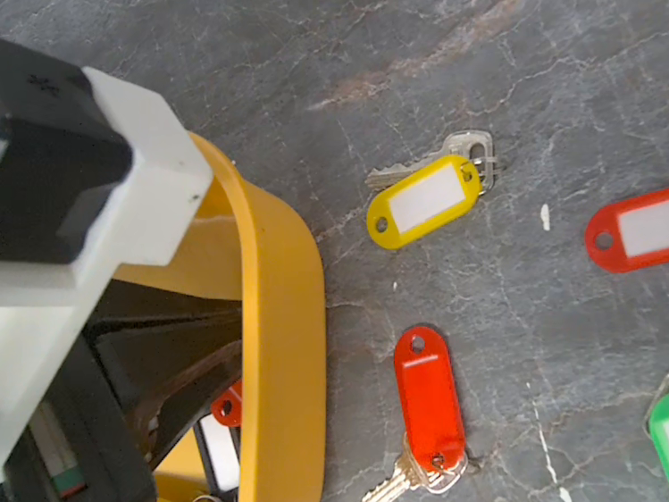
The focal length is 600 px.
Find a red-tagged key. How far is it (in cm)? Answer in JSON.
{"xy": [656, 229], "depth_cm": 19.8}
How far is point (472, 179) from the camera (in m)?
0.22
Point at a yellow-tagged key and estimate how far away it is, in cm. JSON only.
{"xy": [436, 195], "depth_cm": 22.9}
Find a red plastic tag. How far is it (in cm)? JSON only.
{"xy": [423, 355], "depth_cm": 22.5}
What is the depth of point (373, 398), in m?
0.23
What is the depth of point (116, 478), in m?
0.15
